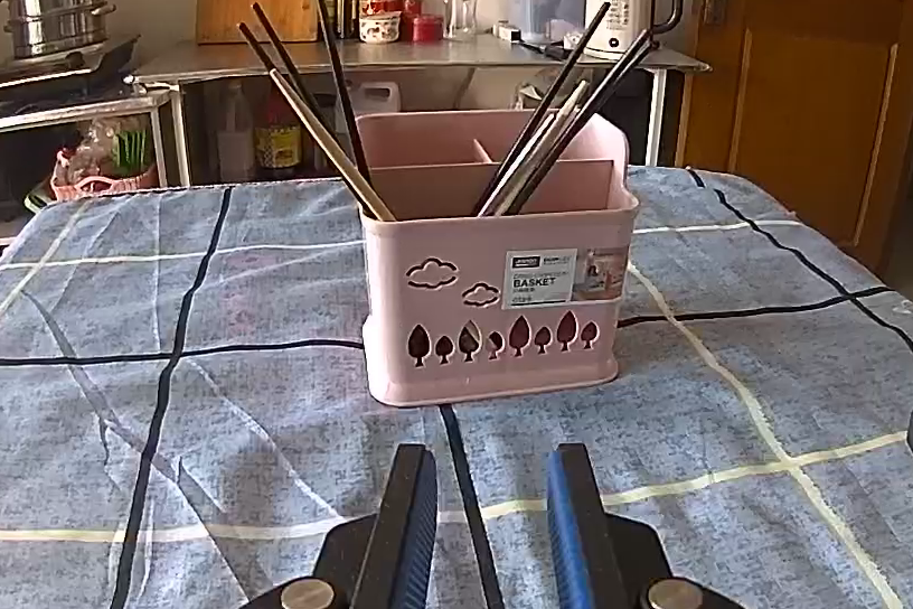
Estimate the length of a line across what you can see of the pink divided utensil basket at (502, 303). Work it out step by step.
Actual span ≈ 14.0 cm
Edge pixels: (366, 259), (629, 254)
Span in the image = √((629 − 366)² + (259 − 254)²) = 263 px
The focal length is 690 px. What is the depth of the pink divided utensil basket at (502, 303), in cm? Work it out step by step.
Distance from the camera = focal length × actual span ÷ span in the image = 690 × 14.0 ÷ 263 = 36.7 cm
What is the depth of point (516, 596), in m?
0.264
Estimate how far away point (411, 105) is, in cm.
171.7
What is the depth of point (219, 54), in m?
1.363
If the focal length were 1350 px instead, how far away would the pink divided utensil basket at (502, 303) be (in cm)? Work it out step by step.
Distance from the camera = focal length × actual span ÷ span in the image = 1350 × 14.0 ÷ 263 = 71.9 cm
